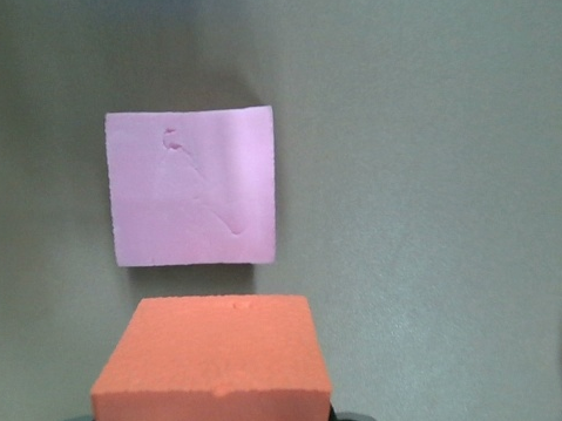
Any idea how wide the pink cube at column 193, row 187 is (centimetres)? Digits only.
6.5

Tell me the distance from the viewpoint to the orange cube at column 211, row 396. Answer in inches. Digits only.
4.4

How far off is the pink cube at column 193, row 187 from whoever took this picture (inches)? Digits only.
6.9

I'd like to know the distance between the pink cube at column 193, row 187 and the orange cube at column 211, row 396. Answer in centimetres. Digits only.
8.7

